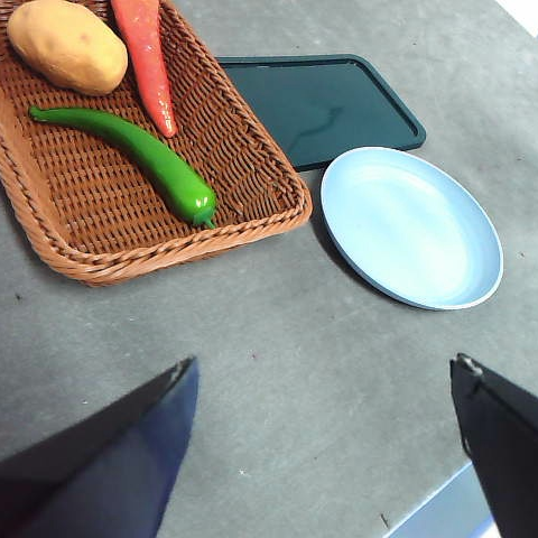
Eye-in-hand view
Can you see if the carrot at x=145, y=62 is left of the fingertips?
Yes

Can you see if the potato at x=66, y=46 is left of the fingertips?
Yes

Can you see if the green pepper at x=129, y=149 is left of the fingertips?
Yes

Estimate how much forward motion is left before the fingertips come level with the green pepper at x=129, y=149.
298 mm

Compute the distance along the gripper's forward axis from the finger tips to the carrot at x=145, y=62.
360 mm

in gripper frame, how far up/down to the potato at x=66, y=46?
94 mm up

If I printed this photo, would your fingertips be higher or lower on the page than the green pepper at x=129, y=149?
Lower

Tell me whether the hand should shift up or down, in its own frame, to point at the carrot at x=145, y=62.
Up

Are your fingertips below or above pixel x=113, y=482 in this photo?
Above

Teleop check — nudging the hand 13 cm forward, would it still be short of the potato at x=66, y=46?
Yes

